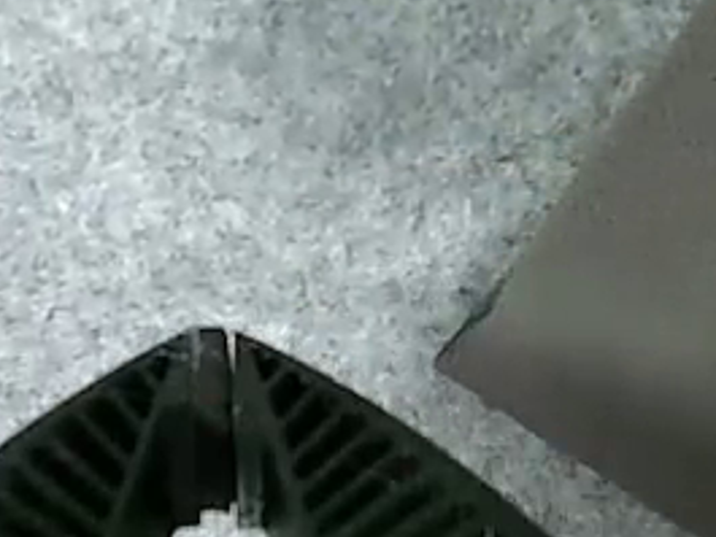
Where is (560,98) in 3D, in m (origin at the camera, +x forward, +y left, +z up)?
(0.151, -0.025, 0.021)

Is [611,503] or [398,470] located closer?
[398,470]

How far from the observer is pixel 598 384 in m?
0.16

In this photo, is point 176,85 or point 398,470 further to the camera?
point 176,85

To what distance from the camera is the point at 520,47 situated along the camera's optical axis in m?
0.15

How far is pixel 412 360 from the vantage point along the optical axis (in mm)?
159

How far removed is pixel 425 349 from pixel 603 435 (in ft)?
0.08

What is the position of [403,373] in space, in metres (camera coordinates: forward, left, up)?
(0.160, -0.006, -0.013)

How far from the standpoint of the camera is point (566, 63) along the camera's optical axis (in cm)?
15.0

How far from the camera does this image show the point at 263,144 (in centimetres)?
15.2

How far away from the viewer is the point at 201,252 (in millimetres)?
156

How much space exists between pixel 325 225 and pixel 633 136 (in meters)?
0.04

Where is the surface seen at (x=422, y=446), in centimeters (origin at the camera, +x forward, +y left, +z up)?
(10.9, -0.6, -1.5)

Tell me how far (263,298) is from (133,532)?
57 millimetres

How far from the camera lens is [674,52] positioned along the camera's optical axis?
149 millimetres

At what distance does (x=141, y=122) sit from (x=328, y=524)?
0.07 metres

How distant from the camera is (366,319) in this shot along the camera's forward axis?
158 mm

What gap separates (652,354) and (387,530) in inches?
2.55

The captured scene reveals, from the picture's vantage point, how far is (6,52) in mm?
149
